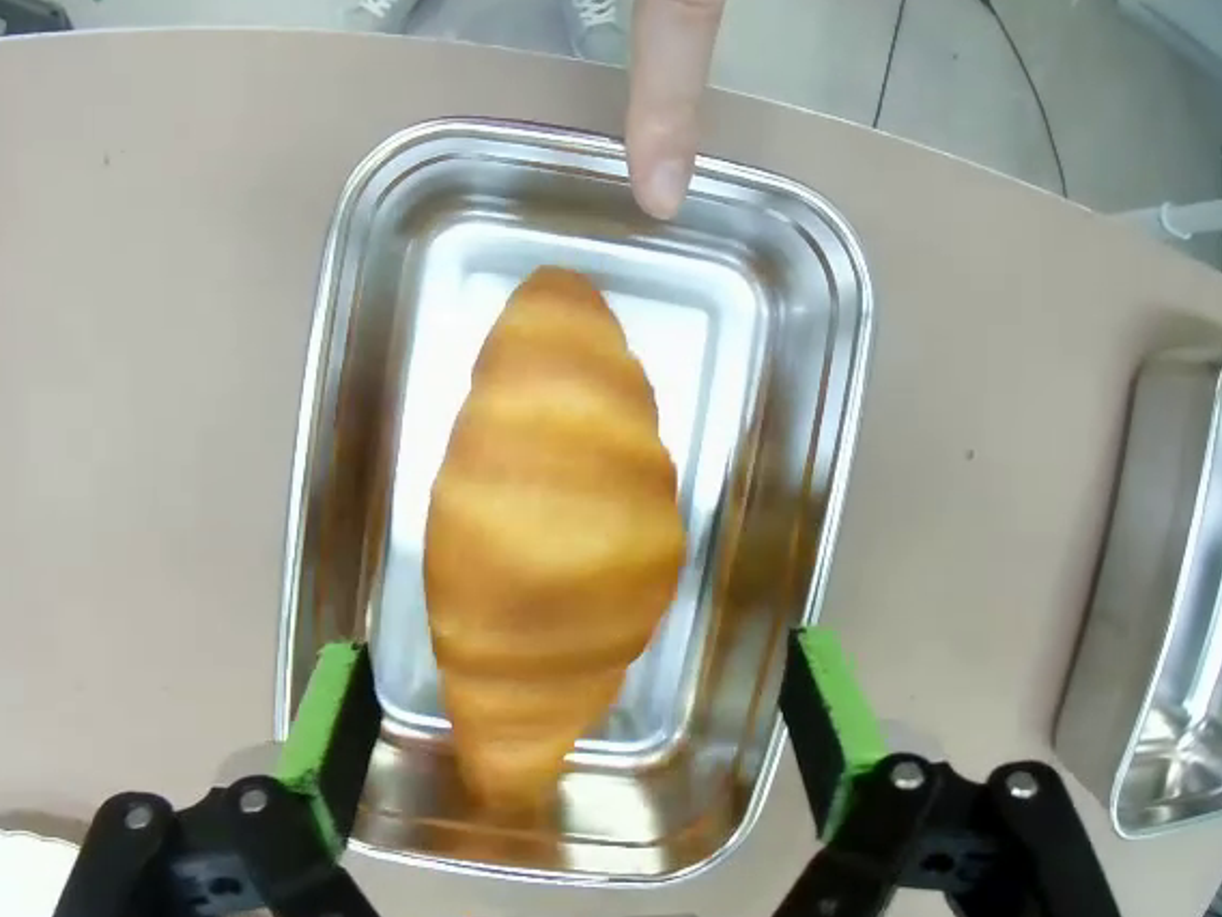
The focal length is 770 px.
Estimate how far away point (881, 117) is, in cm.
107.7
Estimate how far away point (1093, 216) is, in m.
0.219
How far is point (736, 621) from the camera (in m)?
0.215
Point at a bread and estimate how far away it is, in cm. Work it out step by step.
Pixel: (551, 526)
Edges: (424, 542), (685, 542)
Size in the image = 685 - 424 = 261 px
Actual size: about 6.3 cm
Distance = focal length * actual size / size in the image = 770 * 6.3 / 261 = 18.6 cm
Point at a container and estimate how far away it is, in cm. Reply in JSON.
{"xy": [343, 323], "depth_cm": 17.2}
